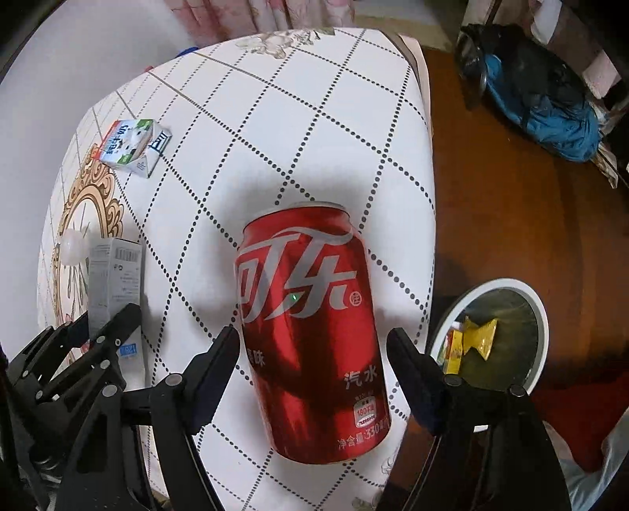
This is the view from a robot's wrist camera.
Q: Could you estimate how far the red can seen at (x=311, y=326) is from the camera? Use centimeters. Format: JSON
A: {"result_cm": 8.6}
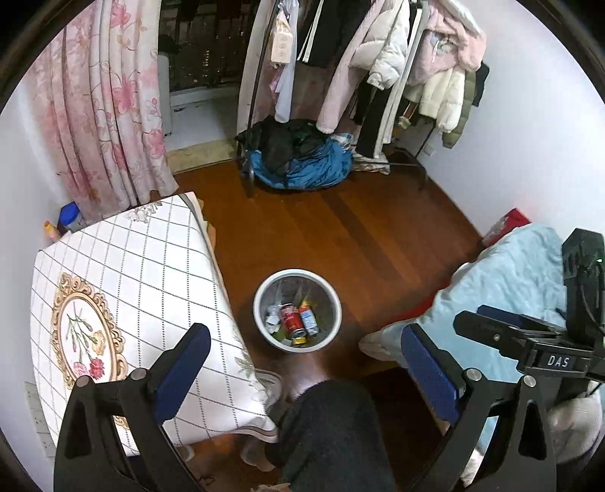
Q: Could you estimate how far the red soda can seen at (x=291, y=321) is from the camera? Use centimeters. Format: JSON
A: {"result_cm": 71.5}
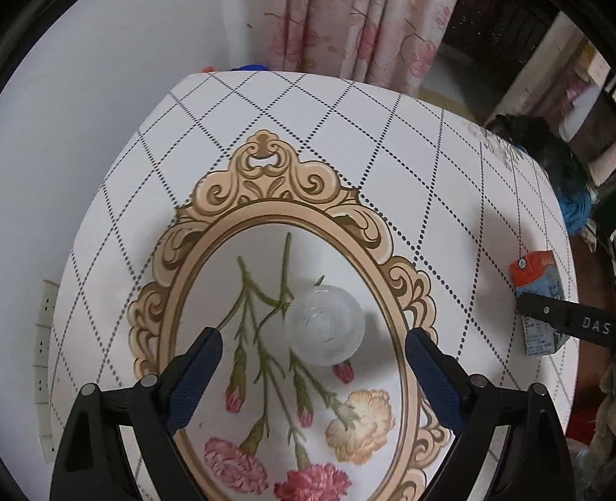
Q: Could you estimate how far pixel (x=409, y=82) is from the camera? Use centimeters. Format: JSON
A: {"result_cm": 65.1}
